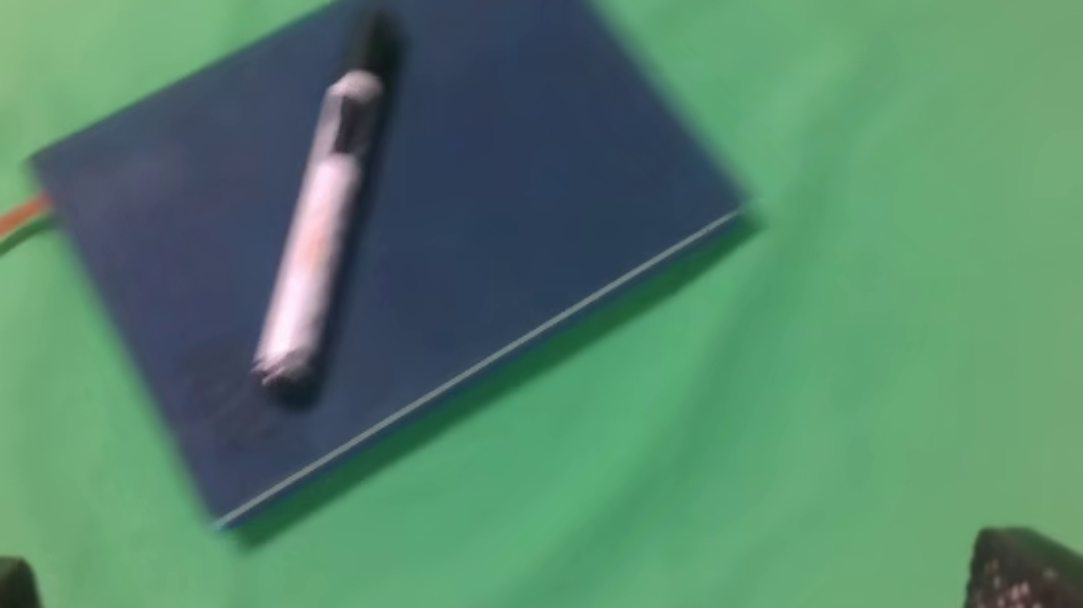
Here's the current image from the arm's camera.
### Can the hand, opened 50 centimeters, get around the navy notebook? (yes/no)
yes

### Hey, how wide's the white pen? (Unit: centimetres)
2.0 centimeters

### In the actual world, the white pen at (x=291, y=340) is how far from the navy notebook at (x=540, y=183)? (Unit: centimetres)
10.7 centimeters

